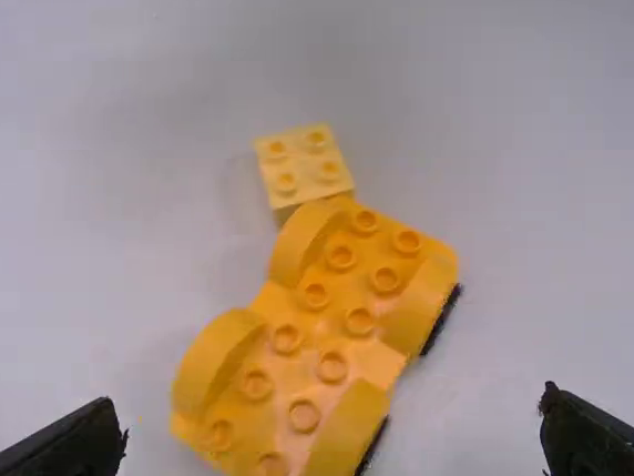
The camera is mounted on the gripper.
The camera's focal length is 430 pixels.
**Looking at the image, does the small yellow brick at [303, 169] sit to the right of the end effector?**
No

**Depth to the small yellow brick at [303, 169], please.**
166 millimeters

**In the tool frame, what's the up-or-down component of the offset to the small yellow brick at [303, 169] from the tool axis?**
31 millimeters up

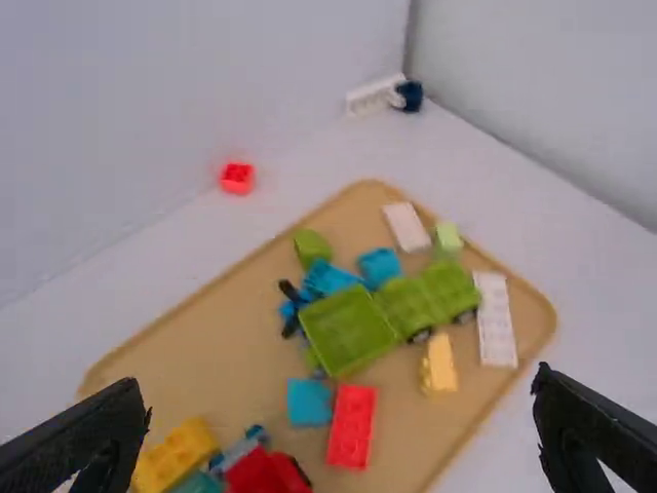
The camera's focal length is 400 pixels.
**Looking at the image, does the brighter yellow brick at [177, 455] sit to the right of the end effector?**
No

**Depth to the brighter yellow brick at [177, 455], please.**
302 millimeters

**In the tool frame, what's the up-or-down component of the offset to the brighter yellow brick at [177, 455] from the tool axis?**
200 millimeters down

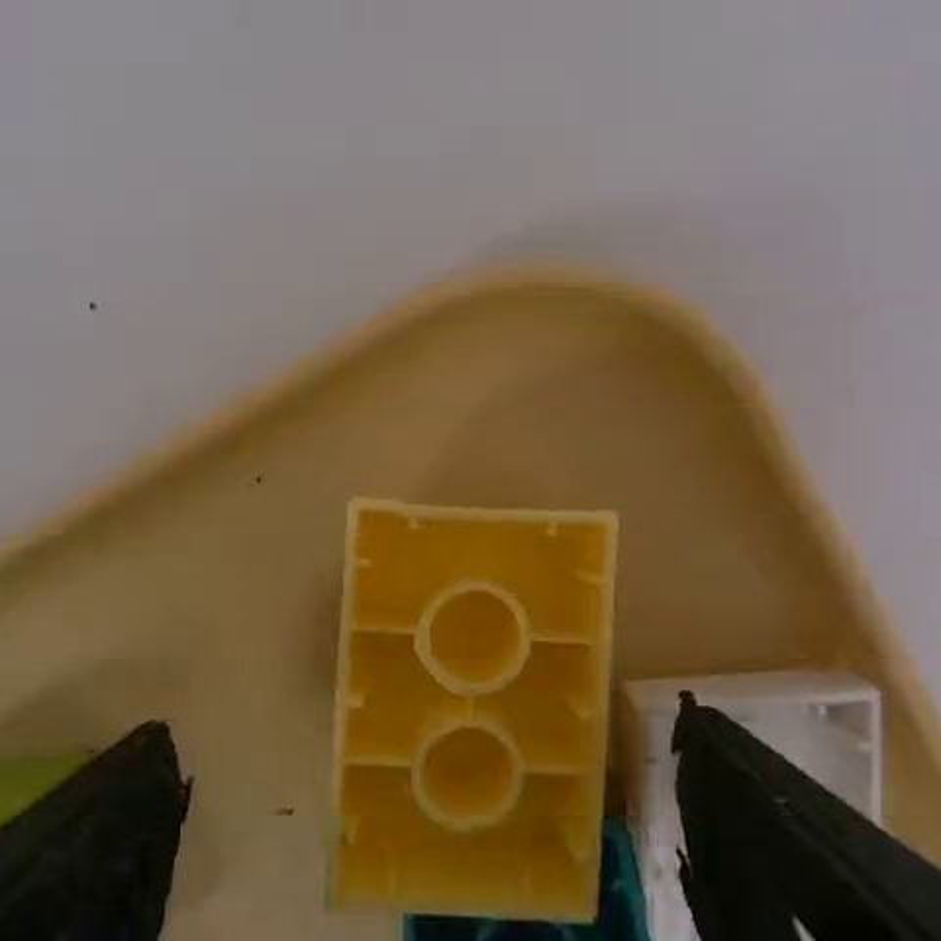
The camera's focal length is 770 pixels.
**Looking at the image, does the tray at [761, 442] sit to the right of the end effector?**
Yes

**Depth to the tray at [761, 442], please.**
112 millimeters

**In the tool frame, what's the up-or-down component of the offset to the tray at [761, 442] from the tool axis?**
28 millimeters up

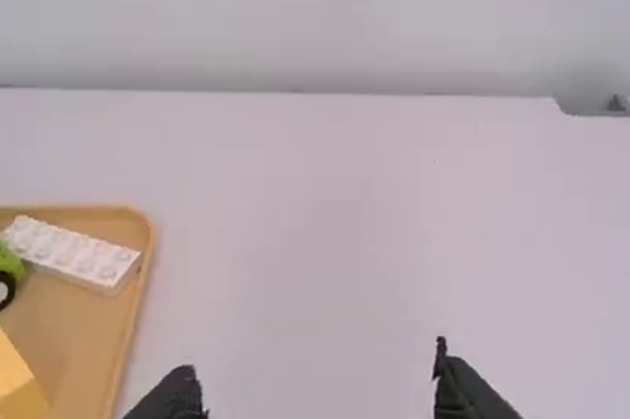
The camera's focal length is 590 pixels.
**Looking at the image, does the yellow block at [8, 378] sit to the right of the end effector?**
No

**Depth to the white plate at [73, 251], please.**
377 millimeters

